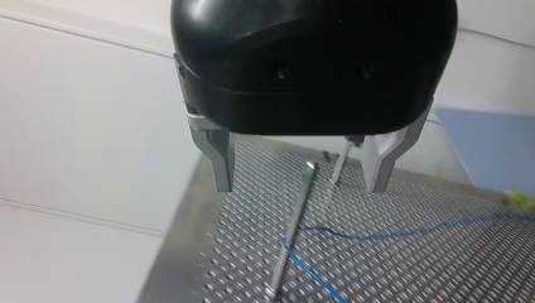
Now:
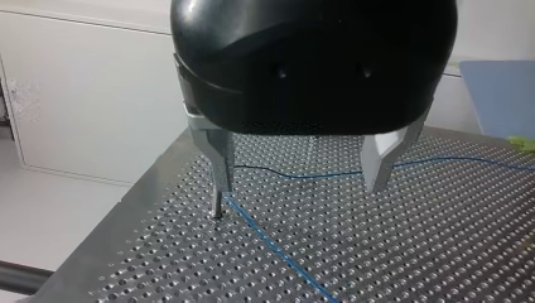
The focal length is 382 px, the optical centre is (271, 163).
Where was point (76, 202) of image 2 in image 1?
[7, 235]
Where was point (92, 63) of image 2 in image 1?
[45, 75]
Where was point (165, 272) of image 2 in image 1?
out of view
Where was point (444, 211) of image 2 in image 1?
[499, 281]
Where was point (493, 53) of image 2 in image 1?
[463, 104]
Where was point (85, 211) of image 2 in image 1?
[18, 246]
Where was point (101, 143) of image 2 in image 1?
[44, 166]
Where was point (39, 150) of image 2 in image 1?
out of view
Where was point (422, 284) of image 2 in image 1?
out of view
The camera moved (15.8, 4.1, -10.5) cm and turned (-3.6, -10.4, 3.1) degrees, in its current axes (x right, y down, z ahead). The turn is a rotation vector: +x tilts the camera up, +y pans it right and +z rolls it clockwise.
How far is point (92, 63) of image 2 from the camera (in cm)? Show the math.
In image 1: (45, 75)
Lens distortion: small
With the camera's turn undone = (45, 75) rotated by (3.6, 10.4, -3.1) degrees = (123, 68)
Disparity in x = 123 - 92 = 31 px
Pixels from centre = 123 - 271 = -148 px
Depth = (focal length × move right - pixels from centre × move ahead) / disparity = (382 × 15.8 - (-148) × (-10.5)) / 31 = (6035.6 - 1554) / 31 = 4481.6 / 31 = 144.6 cm
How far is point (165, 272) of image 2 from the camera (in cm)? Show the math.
In image 1: out of view, so can't triangulate
Depth by eye ≈ 41.8 cm
